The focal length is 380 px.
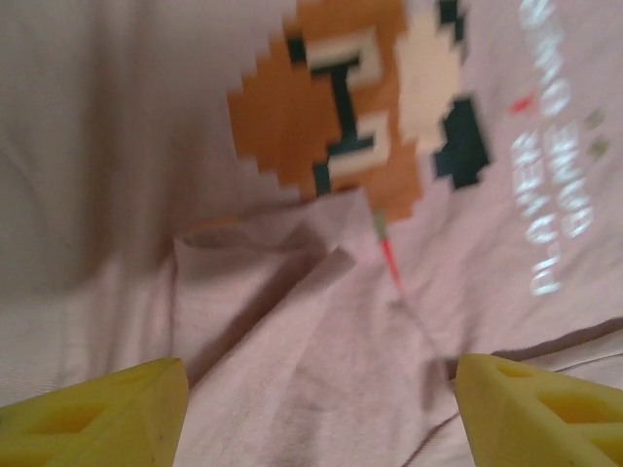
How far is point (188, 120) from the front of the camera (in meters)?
0.15

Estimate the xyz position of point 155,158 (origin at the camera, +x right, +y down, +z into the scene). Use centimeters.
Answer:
(-6.4, -3.0, 15.1)

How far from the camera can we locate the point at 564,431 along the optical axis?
0.06 metres

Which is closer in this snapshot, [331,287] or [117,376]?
[117,376]

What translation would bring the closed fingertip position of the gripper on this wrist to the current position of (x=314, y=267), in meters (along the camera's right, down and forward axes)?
(-0.002, -0.020, 0.070)

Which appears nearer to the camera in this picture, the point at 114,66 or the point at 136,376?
the point at 136,376

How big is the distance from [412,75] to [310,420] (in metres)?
0.16

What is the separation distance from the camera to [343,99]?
6.39 inches

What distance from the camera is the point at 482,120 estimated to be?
175 millimetres

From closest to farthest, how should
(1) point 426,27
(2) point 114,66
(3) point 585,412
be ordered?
(3) point 585,412 → (2) point 114,66 → (1) point 426,27

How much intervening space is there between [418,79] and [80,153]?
14.4 cm

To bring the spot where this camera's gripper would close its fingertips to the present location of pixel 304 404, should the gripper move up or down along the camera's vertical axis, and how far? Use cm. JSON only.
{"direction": "down", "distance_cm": 4.3}

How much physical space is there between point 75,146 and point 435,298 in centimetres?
16.6

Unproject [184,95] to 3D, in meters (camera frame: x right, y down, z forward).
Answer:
(-0.052, -0.055, 0.151)

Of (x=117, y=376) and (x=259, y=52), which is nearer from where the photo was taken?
(x=117, y=376)

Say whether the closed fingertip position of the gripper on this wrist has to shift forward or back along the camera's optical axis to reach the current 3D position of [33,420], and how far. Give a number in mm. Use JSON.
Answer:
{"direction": "back", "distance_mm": 29}

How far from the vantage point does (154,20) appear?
0.482ft

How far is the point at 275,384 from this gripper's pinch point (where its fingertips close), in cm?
8.3

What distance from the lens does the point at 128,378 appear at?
7.9cm

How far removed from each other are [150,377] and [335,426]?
120 mm

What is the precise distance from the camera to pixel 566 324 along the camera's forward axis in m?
0.19

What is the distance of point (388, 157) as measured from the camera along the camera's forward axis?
168 millimetres

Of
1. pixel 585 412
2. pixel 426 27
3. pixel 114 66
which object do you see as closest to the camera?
pixel 585 412

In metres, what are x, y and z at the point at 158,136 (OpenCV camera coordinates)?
(-0.063, -0.039, 0.151)

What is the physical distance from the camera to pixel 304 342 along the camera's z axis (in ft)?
0.55

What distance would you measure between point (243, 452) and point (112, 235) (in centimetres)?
11.0

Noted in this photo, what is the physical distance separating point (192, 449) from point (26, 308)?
89 mm
